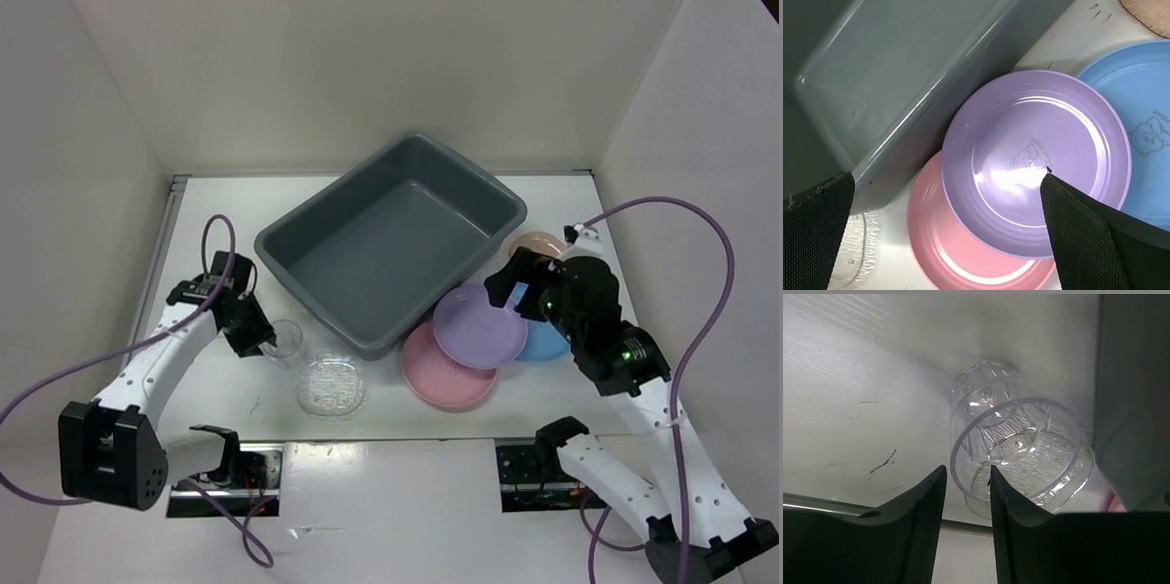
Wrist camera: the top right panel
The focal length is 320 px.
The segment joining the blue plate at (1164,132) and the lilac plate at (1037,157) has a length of 5 inches.
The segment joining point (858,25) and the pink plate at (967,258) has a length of 16 inches.
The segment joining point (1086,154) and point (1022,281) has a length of 6 inches.
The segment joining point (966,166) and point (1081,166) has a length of 5 inches.
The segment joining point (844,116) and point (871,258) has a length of 9 inches.
